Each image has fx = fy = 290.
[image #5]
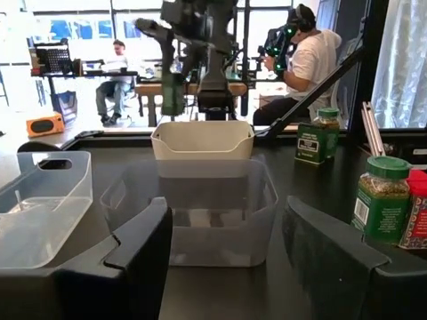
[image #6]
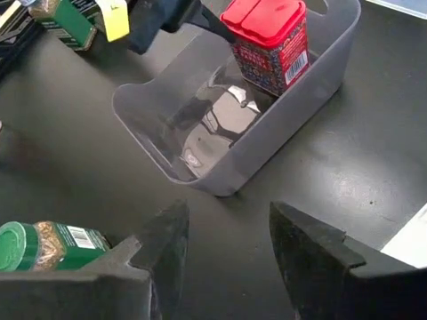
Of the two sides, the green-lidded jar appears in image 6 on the left.
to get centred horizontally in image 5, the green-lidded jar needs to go left.
